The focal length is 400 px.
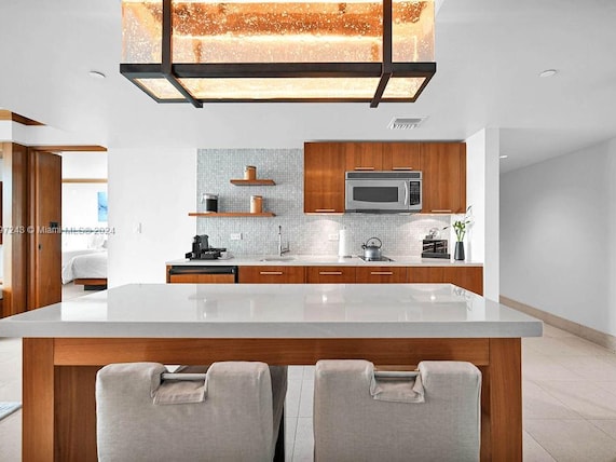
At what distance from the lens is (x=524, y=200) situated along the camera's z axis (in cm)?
613

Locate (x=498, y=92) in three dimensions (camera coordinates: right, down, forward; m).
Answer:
(1.41, -1.03, 2.94)

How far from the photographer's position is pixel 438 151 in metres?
4.55

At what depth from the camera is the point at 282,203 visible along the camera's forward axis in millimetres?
5046

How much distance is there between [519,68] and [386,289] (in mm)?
1675

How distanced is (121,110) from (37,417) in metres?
2.76

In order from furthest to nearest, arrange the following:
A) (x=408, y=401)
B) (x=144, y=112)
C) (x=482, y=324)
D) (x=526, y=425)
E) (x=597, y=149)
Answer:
1. (x=597, y=149)
2. (x=144, y=112)
3. (x=526, y=425)
4. (x=482, y=324)
5. (x=408, y=401)

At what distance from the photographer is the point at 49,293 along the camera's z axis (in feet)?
18.1

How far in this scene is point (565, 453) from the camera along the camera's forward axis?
7.36ft

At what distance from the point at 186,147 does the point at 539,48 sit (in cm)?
399

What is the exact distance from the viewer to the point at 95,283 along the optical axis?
810 centimetres

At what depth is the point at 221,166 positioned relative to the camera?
5.10 m

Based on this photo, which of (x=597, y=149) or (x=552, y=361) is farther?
(x=597, y=149)

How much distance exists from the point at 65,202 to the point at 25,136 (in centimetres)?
555

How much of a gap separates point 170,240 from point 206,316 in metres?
4.03

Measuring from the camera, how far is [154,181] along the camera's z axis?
5.17 metres

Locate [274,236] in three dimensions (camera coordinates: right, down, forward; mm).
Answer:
(-415, 75, 5037)

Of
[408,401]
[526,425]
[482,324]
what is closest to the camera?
[408,401]

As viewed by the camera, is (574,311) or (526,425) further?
(574,311)

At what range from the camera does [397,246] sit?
494cm

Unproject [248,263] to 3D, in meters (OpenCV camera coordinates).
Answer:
(-0.63, 0.35, 4.31)

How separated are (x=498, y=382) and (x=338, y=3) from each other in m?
1.44
